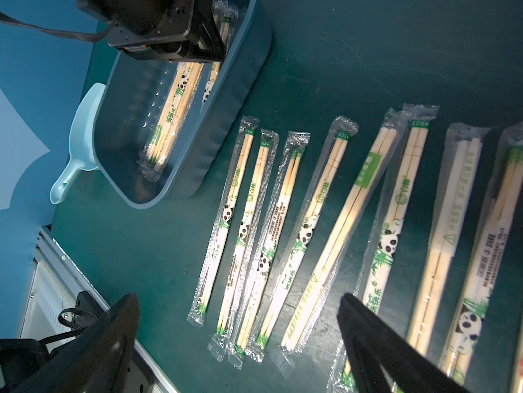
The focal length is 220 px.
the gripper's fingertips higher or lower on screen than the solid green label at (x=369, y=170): lower
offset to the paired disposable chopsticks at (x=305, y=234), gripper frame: right 2.6 inches, down 1.5 inches, forward 4.0 inches
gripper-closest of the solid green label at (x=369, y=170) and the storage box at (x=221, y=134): solid green label
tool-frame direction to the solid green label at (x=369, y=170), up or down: up
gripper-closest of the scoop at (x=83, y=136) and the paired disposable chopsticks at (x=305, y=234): paired disposable chopsticks
